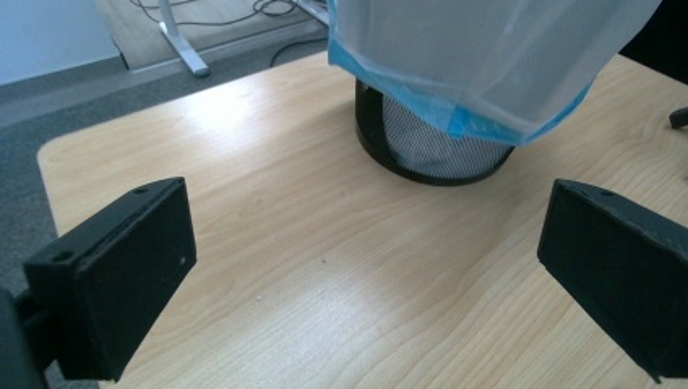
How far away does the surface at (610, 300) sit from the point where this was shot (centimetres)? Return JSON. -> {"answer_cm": 7.3}
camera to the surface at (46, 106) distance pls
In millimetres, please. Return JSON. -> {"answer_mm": 1367}
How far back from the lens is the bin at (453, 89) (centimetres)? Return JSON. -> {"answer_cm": 26.5}
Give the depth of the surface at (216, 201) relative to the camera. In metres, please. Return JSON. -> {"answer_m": 0.345}
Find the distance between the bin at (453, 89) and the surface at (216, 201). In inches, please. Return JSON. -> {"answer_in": 9.4}
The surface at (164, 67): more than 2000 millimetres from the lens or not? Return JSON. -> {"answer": false}
